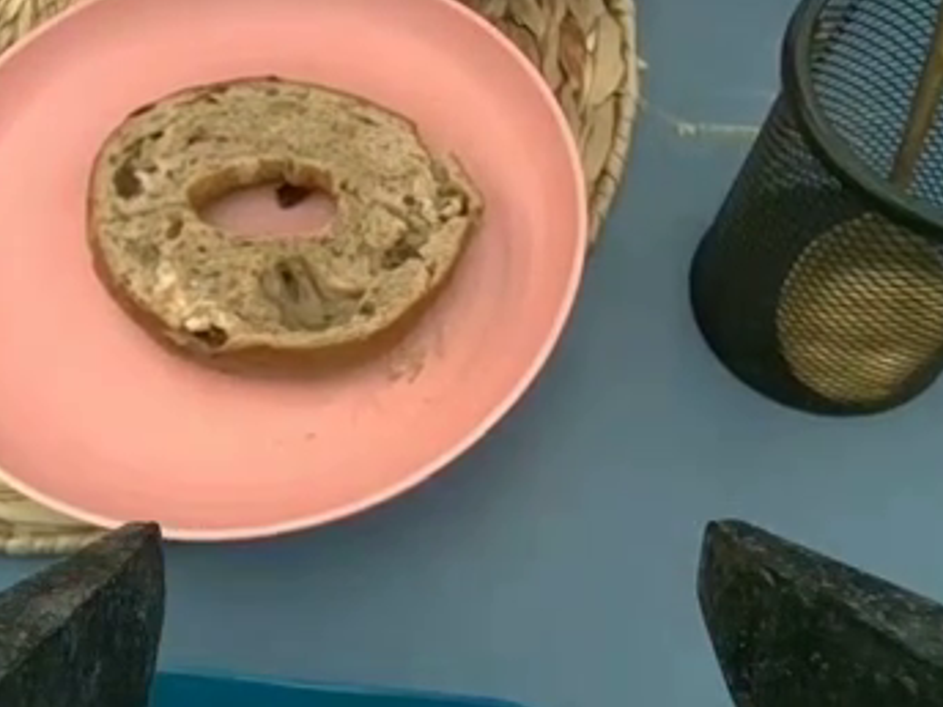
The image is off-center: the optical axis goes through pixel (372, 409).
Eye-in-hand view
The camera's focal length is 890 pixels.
Q1. With axes x right, y down, z forward, give the vector in inches that goes from the camera to the bagel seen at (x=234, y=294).
A1. [-1.5, -1.2, 9.5]

